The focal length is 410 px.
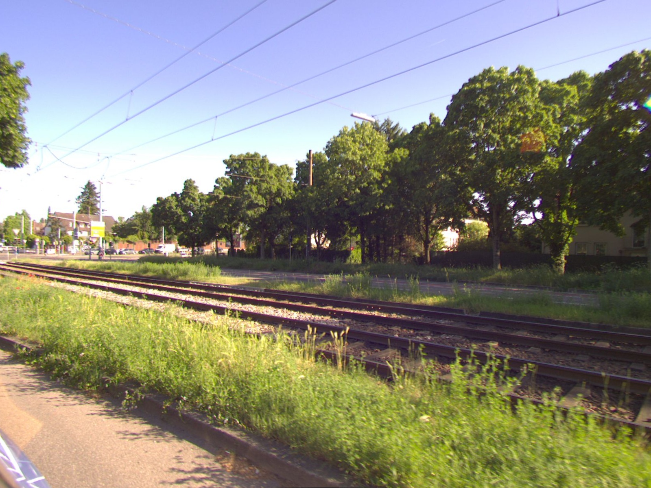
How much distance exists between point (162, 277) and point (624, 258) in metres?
33.4

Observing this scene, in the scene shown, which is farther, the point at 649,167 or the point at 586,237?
the point at 586,237

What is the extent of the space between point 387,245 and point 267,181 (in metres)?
15.4

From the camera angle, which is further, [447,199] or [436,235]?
[436,235]

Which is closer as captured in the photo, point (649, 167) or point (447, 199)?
point (649, 167)

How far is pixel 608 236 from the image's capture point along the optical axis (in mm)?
36518

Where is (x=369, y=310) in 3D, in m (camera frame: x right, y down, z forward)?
(1.19, 1.74, 10.98)

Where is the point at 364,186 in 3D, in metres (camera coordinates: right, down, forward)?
(2.93, -4.23, 30.84)

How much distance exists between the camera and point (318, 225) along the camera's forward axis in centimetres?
3537

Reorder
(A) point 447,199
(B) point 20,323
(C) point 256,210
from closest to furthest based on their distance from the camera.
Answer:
(B) point 20,323
(A) point 447,199
(C) point 256,210

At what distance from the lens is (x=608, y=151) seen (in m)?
20.4

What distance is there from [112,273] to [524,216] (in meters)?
30.7

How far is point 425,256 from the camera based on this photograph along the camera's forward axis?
4412cm

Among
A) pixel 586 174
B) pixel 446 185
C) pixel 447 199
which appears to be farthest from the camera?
pixel 447 199

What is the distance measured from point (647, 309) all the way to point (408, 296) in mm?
5382

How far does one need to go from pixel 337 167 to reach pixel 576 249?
24.5m

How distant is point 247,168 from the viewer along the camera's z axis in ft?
140

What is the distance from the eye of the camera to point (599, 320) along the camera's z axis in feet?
26.8

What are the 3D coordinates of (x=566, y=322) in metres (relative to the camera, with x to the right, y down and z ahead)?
(4.99, 1.58, 8.42)

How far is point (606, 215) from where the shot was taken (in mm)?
19273

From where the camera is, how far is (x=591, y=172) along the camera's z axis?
21.9 meters

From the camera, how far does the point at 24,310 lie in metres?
8.43

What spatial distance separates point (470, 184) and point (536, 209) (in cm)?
1017
